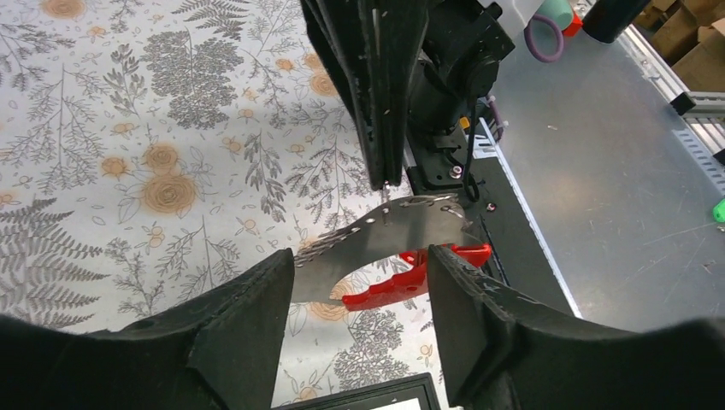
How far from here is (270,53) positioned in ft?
1.48

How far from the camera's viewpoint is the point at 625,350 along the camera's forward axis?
0.04 meters

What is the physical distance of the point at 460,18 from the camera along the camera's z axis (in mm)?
319

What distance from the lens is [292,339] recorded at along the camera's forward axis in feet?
0.95

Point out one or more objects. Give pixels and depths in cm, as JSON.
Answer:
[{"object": "metal plate", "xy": [384, 226], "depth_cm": 15.6}]

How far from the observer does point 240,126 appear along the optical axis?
383mm

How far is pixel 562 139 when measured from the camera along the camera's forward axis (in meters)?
0.49

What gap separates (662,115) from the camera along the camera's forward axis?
0.58 metres

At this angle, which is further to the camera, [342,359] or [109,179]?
[109,179]

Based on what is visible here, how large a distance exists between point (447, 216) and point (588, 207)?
14.38 inches

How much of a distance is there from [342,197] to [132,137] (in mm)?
209

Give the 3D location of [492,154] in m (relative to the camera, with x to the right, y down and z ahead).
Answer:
(0.156, -0.066, 0.445)

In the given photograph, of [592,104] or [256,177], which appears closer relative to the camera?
[256,177]

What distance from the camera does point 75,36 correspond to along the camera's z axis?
39.3 centimetres

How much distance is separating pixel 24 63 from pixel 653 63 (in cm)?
92.3

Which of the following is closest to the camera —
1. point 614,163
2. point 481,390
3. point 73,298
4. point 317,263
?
point 481,390

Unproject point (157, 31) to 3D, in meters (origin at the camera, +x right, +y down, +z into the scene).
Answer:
(-0.241, -0.208, 0.424)

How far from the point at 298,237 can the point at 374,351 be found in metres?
0.12
